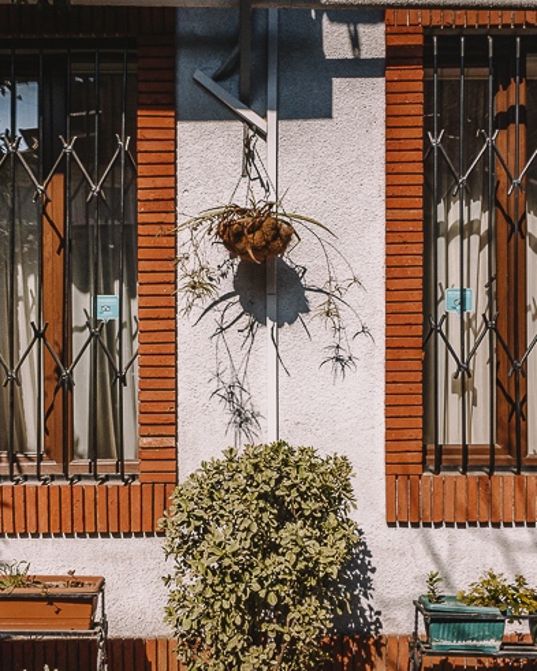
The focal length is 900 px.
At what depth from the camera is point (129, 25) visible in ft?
16.3

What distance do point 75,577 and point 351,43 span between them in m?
3.18

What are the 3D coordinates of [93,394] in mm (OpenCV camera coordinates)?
(-960, 324, 4961)

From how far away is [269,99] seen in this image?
16.1 feet

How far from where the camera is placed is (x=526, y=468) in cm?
502

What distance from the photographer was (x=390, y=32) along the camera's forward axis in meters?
4.93

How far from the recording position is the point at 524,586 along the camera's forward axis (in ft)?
14.6

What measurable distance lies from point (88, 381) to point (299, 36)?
2.24m

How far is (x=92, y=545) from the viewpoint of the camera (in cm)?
478

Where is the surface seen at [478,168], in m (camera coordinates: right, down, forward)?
(1.21, -0.96, 5.26)

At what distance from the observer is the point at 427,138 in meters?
5.13

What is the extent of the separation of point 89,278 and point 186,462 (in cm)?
122

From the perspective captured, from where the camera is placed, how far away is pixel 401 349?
485 centimetres

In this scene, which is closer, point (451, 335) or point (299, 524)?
point (299, 524)

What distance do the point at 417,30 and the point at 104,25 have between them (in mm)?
1677

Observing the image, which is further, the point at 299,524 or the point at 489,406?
the point at 489,406

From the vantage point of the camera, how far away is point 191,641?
4.26 m

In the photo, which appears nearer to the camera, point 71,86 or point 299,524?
point 299,524

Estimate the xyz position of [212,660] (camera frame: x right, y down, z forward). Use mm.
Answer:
(-260, 1509, 4120)

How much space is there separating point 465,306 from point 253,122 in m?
1.54

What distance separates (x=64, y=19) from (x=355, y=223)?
1908 mm
